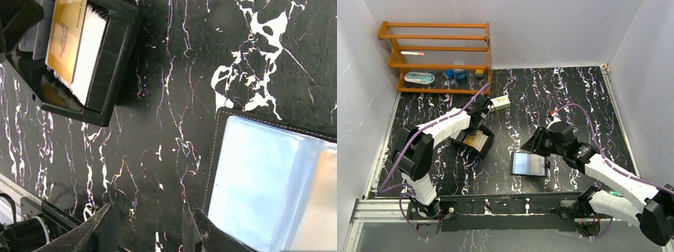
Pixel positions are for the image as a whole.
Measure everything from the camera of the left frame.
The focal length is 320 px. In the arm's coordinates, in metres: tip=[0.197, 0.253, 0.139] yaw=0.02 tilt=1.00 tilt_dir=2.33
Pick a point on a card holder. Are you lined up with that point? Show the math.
Card holder: pixel (321, 192)
Where the gripper would land if lowered straight down: (267, 173)
Offset right in the picture: about 0.038 m
Offset up in the picture: about -0.007 m
Picture right, in the arm's axes = (cos(yaw), sin(yaw)) = (cos(0.02), sin(0.02)) = (1.000, 0.020)
Picture up, in the arm's axes = (-sin(yaw), cos(yaw)) = (-0.020, 1.000)
Move = offset right * picture right + offset up * picture up = 0.038 * (1.000, 0.020) + (-0.007) * (-0.020, 1.000) = (0.038, -0.006) m
New position = tip + move = (0.197, 0.253) + (0.038, -0.006) = (0.235, 0.247) m
Length of the move = sqrt(0.038^2 + (-0.006)^2) = 0.038 m
Lined up (within 0.02 m)? 0.038 >= 0.02, so no
